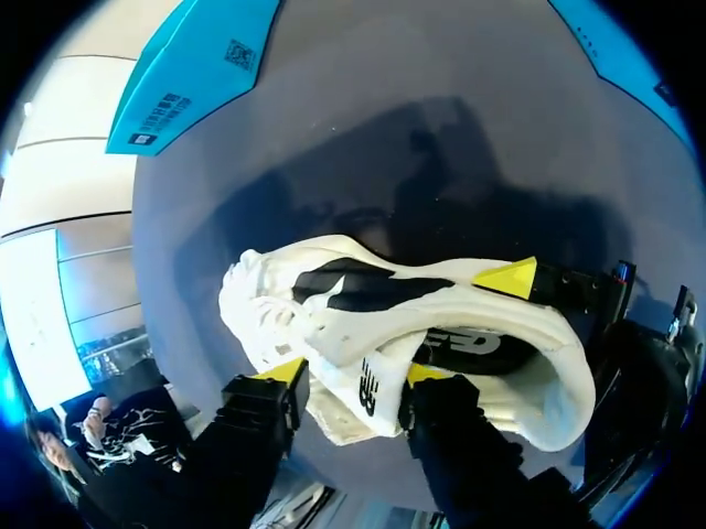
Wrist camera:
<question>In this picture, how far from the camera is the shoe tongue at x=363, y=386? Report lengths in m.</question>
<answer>0.089 metres.</answer>
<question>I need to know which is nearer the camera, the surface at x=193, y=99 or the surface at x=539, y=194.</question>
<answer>The surface at x=539, y=194.</answer>
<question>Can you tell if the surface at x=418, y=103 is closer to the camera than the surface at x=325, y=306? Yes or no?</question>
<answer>No.</answer>
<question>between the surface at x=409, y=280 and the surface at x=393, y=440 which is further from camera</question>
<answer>The surface at x=393, y=440.</answer>
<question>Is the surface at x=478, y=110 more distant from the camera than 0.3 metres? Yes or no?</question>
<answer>No.</answer>
